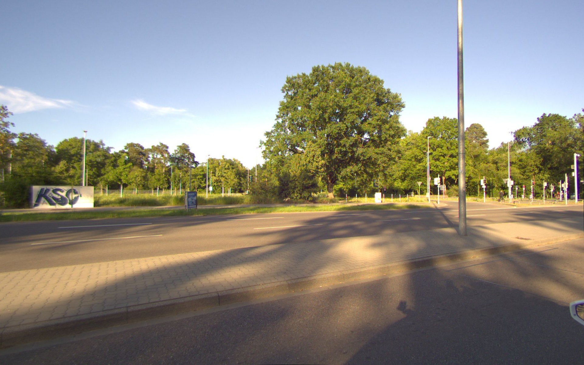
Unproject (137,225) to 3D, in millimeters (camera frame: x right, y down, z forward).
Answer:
(-5352, 1350, 10207)

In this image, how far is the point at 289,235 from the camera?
27.6 feet

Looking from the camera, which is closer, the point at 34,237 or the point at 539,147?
the point at 34,237

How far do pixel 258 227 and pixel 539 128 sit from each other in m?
97.0

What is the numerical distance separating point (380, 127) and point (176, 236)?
38.1 metres

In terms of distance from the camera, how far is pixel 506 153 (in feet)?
243

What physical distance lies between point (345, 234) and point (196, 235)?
4.11m

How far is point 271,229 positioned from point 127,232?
4.24 meters

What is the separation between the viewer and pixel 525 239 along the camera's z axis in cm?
792

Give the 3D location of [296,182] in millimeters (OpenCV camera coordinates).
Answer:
(186, -219, 29698)

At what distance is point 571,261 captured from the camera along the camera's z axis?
6082 mm

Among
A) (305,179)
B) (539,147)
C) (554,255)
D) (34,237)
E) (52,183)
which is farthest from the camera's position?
(539,147)

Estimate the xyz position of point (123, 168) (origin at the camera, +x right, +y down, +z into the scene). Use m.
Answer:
(-22.46, -2.07, 39.32)

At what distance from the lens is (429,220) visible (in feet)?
42.2

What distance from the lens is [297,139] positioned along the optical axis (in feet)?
133

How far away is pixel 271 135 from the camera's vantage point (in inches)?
1892

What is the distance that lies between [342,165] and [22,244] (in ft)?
136

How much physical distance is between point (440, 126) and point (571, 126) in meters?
26.0

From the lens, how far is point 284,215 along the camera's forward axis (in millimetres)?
14304

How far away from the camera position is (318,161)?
32.9 m

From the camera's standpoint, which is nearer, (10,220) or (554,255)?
(554,255)

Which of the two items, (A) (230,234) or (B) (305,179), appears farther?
(B) (305,179)

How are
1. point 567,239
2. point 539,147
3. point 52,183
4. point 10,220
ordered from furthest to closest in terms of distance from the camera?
point 539,147, point 52,183, point 10,220, point 567,239
